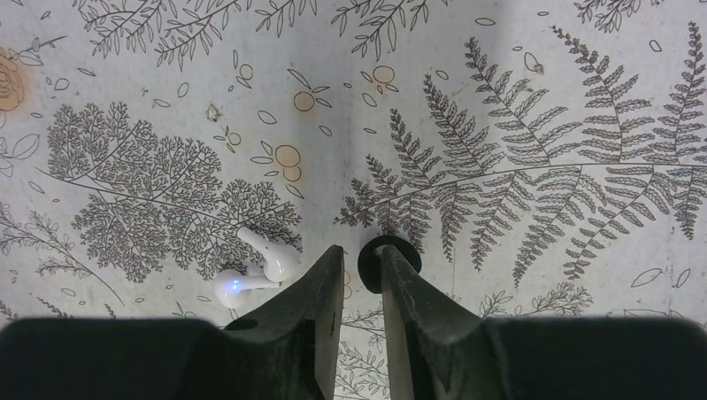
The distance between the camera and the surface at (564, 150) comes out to 6 inches.
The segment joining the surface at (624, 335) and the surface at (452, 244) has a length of 5 inches.
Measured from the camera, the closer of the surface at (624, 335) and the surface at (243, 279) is the surface at (624, 335).
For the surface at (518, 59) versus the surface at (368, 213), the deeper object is the surface at (368, 213).
